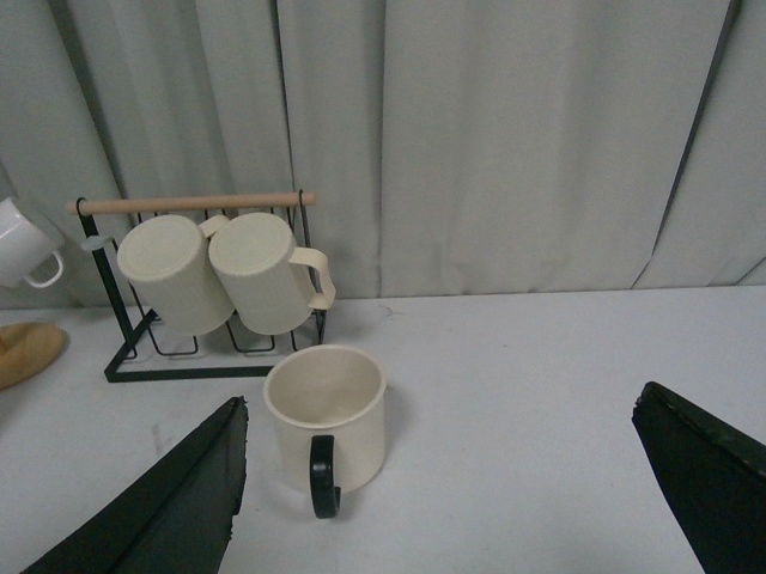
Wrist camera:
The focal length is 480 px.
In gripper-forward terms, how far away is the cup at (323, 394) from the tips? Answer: ~10.2 inches
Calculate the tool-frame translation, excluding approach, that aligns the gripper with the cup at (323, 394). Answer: left: 2.5 inches and down: 9.1 inches
